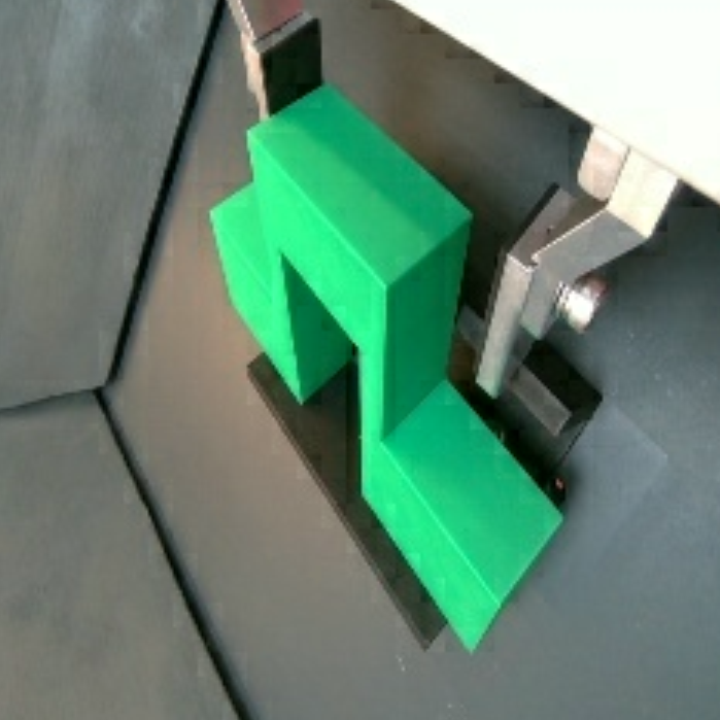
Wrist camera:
Q1. How far is the surface at (502, 672) from where the picture was taken? Use cm. Leave out the unit.
A1. 19.5

Q2. Assess if the surface at (180, 563) is at a larger distance from the camera than the surface at (409, 480).
A2. Yes

Q3. quick check: the surface at (338, 23) or the surface at (279, 211) closer to cam?
A3. surface at (279, 211)

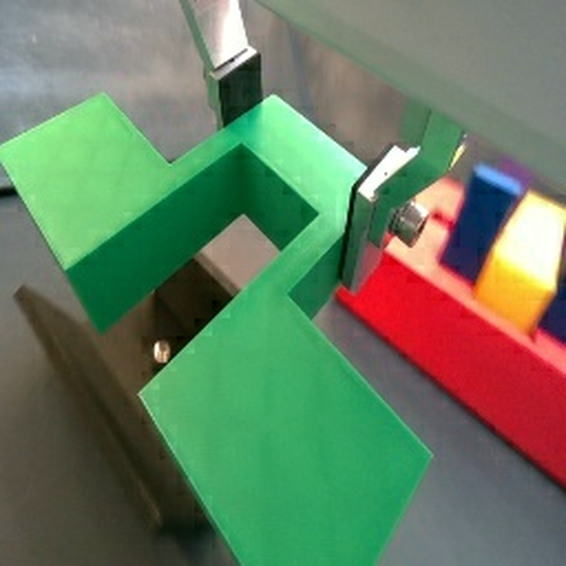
Q4. How far is the surface at (489, 51) from where the picture was taken? Use cm. Leave out the unit.
A4. 5.2

Q5. Assess if the surface at (275, 213) is at a larger distance from the camera than the surface at (175, 124).
A5. No

Q6. quick check: the surface at (219, 111) or the surface at (540, 430) closer to cam?
A6. surface at (219, 111)

